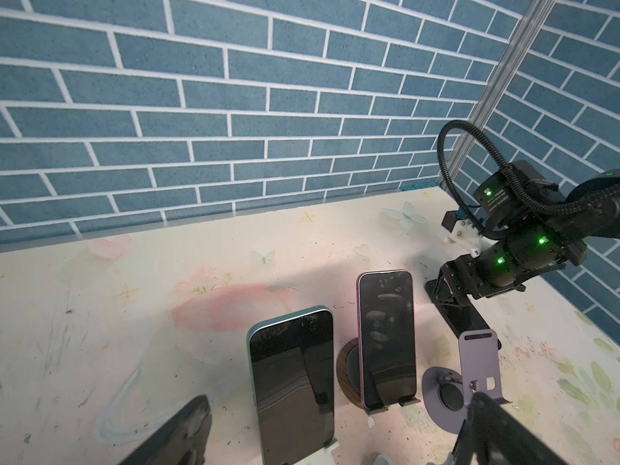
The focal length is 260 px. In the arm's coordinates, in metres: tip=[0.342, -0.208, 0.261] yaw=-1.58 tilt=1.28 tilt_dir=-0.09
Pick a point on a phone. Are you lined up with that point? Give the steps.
Phone: pixel (291, 341)
Spot straight below the gripper: below the image
Error right in the image: about -0.016 m
Error up in the image: about 0.067 m
Image right, in the arm's axes = (cos(yaw), sin(yaw)) = (cos(-1.58), sin(-1.58)) = (-0.009, -1.000)
Image up, in the arm's axes = (-sin(yaw), cos(yaw)) = (1.000, -0.009)
Move = error right * image right + error up * image up = -0.016 * (-0.009, -1.000) + 0.067 * (1.000, -0.009) = (0.067, 0.015) m
Target = tip + move = (0.342, -0.208) + (0.067, 0.015) = (0.409, -0.193) m
Length of the move = sqrt(0.067^2 + 0.015^2) = 0.069 m
Lined up (within 0.02 m)? 0.069 >= 0.02, so no
